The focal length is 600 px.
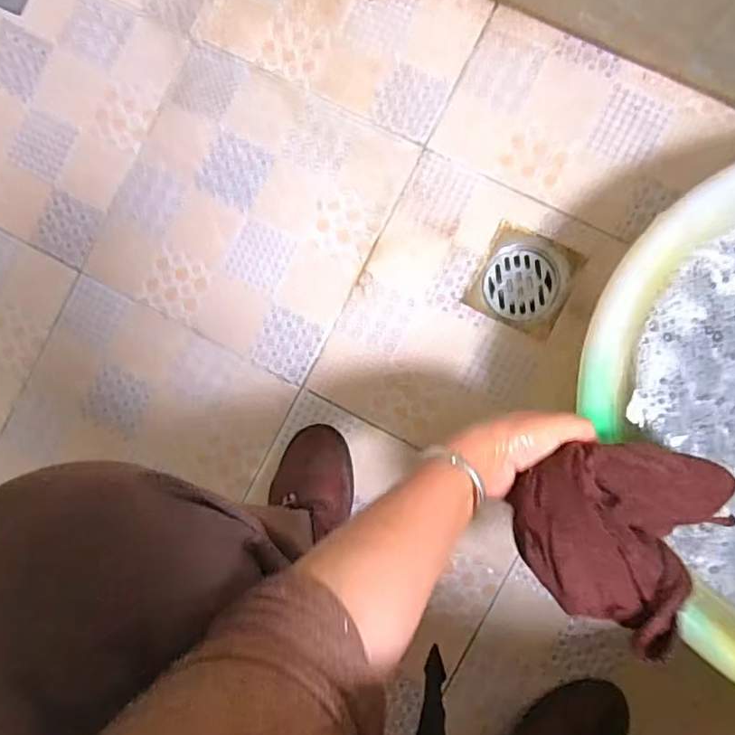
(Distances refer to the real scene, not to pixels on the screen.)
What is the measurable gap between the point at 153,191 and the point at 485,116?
39.0 cm

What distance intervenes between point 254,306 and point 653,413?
1.412ft

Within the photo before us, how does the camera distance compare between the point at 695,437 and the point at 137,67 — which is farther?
the point at 137,67

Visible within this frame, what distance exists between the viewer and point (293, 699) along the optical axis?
22.5 centimetres

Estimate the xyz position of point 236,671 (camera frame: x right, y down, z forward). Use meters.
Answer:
(-0.052, 0.120, 0.231)

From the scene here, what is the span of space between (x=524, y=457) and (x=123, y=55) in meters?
0.67

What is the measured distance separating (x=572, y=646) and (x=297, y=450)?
36.5 cm

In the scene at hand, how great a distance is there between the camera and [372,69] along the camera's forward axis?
0.69 meters

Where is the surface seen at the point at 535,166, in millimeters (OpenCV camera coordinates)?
(183, -217, 659)

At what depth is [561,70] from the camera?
2.159ft

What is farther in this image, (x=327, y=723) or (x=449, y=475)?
(x=449, y=475)

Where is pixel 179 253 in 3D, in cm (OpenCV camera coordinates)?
(-21.9, -13.2, 70.9)

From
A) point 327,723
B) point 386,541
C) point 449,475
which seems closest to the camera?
point 327,723

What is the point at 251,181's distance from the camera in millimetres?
703

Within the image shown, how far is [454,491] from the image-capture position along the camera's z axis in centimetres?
37.9

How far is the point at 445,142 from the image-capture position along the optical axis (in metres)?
0.67

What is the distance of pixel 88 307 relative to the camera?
0.72 meters

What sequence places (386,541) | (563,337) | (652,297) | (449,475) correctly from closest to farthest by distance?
(386,541) → (449,475) → (652,297) → (563,337)

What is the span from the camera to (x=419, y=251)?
673mm

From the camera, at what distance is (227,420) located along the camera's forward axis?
0.69 meters

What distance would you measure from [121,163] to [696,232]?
620mm

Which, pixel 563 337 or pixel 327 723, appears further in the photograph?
pixel 563 337

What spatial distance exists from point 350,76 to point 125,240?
1.054 feet
